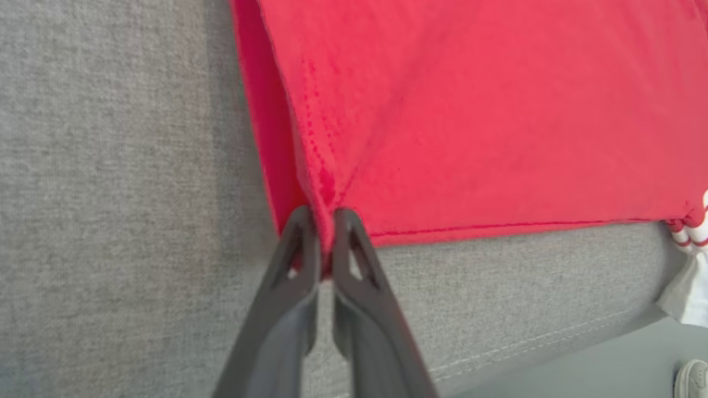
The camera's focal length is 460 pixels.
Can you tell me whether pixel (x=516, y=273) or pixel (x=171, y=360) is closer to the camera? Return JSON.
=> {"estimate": "pixel (x=171, y=360)"}
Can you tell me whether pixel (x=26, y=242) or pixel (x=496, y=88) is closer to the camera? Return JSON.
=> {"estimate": "pixel (x=26, y=242)"}
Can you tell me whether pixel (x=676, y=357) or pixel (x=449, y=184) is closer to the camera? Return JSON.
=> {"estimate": "pixel (x=449, y=184)"}
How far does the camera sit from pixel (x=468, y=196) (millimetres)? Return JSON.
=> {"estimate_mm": 175}
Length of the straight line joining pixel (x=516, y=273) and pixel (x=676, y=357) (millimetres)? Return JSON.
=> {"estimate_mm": 995}
